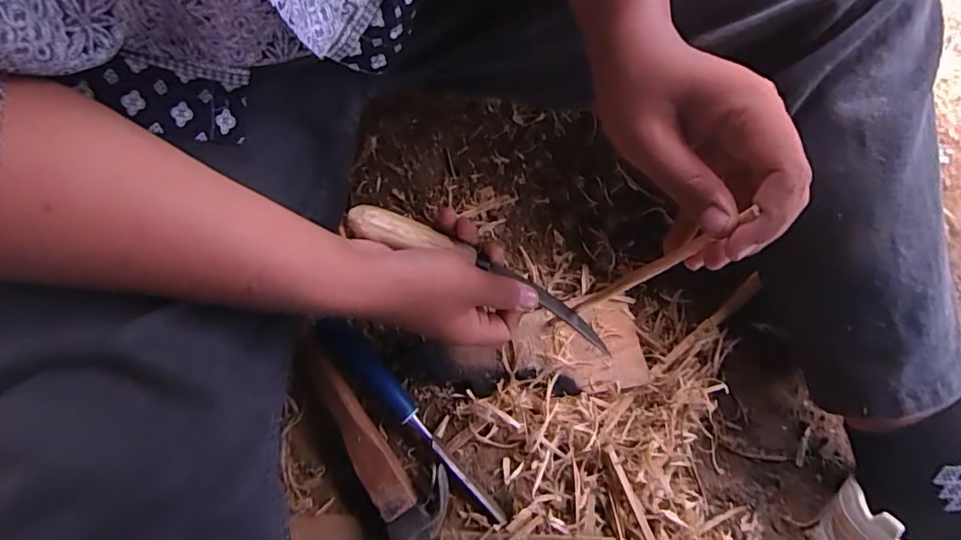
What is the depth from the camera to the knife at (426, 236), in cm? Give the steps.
Edge pixels: (347, 217), (601, 338)
Real size across the line of sight ≈ 19.7 cm
Apparent size = √((601 − 347)² + (338 − 217)²) = 281 px
Focal length ≈ 530 px
Distance from the camera = focal length × real size / apparent size = 530 × 19.7 / 281 = 37.2 cm
